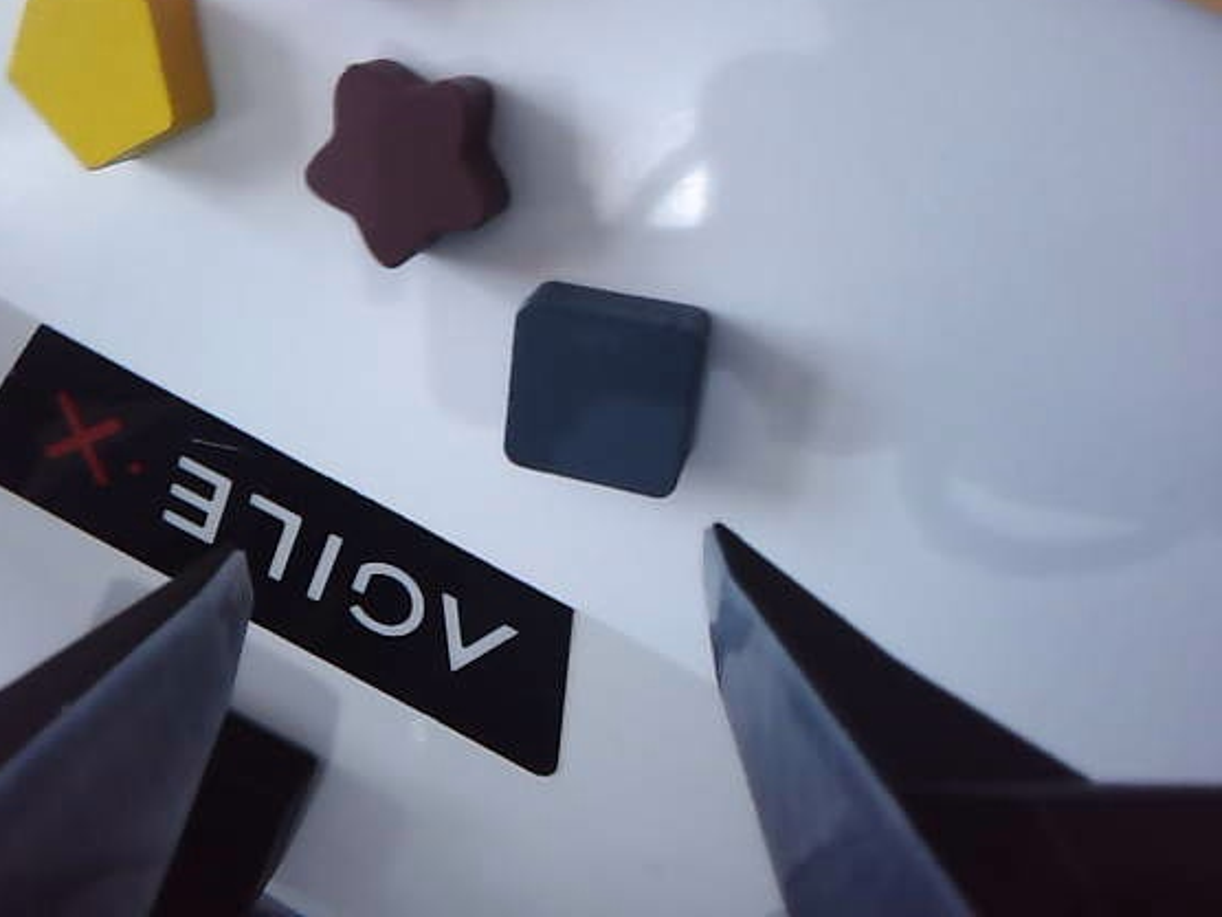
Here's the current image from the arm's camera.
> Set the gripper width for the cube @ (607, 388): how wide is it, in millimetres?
32 mm
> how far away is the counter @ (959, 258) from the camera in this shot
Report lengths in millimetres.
151 mm
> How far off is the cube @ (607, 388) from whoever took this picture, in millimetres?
162 mm
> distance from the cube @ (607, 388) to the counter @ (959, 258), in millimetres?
57 mm
